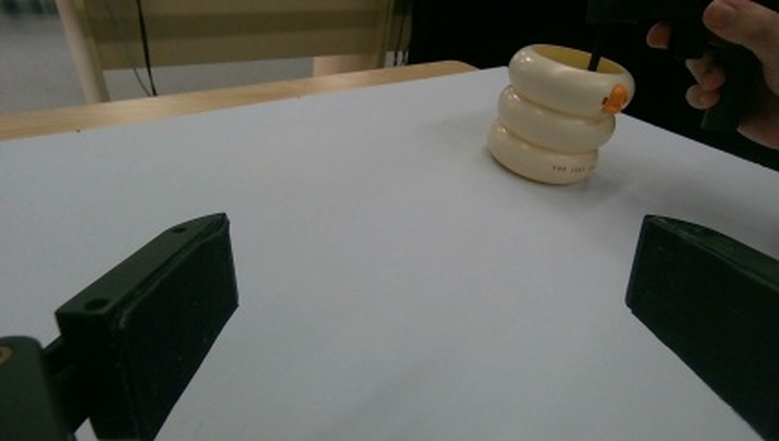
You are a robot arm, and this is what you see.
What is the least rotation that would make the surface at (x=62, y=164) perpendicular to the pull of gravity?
0°
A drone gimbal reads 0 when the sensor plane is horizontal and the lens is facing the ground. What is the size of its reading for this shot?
53°
